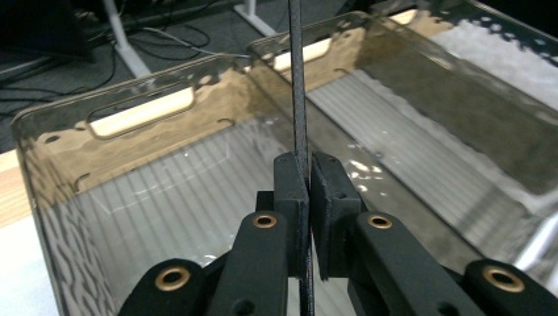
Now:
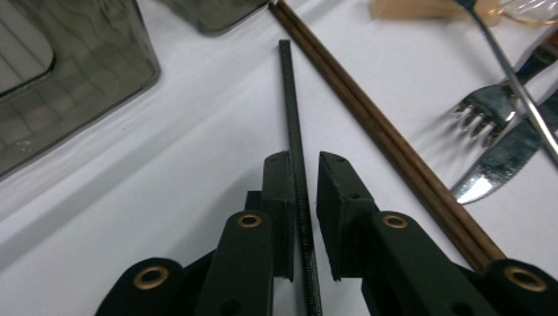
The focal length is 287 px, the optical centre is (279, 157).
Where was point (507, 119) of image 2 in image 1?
out of view
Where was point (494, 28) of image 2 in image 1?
out of view
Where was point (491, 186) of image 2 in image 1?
out of view
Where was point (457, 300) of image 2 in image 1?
on the gripper
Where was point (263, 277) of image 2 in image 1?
on the gripper
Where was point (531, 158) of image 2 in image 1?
out of view
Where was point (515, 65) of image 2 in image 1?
out of view
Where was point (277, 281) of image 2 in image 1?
on the gripper
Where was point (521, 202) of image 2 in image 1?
out of view
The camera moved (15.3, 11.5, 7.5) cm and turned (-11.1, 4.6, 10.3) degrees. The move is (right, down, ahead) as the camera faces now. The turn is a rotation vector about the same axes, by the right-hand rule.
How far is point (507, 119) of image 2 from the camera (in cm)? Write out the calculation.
Match in image 1: out of view, so can't triangulate
Depth by eye ≈ 14.5 cm
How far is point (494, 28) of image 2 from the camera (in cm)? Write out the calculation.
Match in image 1: out of view, so can't triangulate
Depth by eye ≈ 18.1 cm
